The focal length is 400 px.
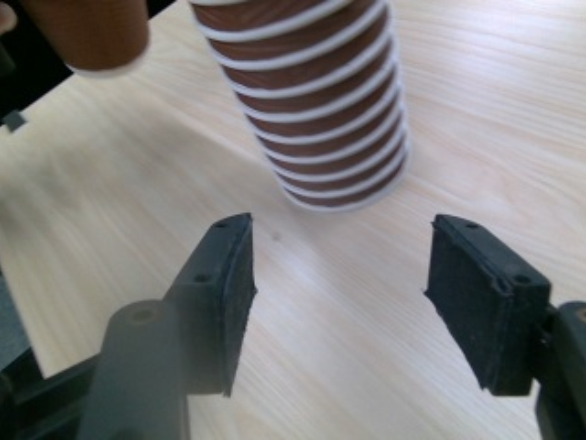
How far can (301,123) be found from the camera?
18.8cm

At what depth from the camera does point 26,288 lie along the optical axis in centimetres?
28.9

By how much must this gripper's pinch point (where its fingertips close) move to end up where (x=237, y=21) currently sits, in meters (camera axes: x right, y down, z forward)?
(-0.034, -0.081, 0.038)

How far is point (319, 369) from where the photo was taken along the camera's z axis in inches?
7.40

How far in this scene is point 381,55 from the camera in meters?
0.18

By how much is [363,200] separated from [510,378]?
0.16 metres

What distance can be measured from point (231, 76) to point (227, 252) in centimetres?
12.6

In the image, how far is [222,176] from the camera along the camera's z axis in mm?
291

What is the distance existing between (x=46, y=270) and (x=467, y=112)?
0.31 metres

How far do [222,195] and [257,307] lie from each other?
0.09 meters

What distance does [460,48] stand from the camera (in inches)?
11.43

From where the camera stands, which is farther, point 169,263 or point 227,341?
point 169,263

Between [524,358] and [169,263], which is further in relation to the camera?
[169,263]

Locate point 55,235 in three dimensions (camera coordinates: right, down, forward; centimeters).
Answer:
(-18.4, 1.2, 31.5)

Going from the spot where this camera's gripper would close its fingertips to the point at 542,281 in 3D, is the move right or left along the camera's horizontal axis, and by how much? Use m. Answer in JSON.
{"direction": "right", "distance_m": 0.032}

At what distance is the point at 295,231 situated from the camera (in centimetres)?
24.1

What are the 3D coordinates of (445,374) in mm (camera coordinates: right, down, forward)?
(66, 67, 169)

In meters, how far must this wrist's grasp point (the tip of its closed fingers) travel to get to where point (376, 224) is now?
0.12

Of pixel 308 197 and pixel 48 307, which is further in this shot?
pixel 48 307

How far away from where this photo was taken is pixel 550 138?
22.0 centimetres

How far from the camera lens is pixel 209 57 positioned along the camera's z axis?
40.6 centimetres

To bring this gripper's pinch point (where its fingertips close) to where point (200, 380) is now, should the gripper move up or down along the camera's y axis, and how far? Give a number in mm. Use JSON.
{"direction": "down", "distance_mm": 24}

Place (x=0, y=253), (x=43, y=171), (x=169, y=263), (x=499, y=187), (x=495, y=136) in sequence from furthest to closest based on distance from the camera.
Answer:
(x=43, y=171) > (x=0, y=253) > (x=169, y=263) > (x=495, y=136) > (x=499, y=187)

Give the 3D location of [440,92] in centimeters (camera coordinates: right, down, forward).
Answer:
(10.2, -8.8, 27.0)

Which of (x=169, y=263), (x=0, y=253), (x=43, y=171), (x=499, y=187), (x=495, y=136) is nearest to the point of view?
(x=499, y=187)

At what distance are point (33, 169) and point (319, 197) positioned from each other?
0.31 m

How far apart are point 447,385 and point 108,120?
0.38m
